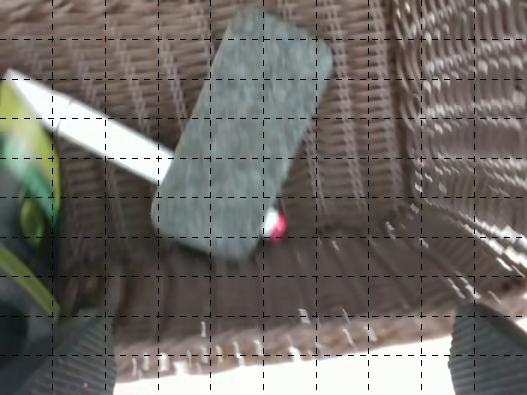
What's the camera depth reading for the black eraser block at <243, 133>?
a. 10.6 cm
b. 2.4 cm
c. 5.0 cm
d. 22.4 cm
d
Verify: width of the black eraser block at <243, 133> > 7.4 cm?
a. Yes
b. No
b
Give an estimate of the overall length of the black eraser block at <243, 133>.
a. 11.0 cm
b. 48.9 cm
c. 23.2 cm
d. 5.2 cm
a
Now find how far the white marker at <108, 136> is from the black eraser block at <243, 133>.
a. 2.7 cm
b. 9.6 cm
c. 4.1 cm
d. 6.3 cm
d
